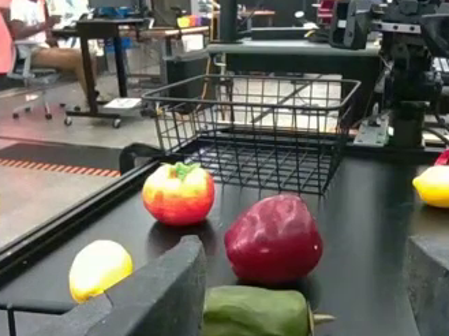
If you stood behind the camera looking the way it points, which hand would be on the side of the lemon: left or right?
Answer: left
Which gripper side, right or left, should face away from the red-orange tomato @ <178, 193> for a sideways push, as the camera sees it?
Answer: right
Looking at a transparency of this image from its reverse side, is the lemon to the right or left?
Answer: right
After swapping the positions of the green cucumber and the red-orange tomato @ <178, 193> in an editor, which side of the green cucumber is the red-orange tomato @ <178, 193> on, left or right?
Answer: right
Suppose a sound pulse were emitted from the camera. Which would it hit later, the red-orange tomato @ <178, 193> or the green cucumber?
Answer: the red-orange tomato
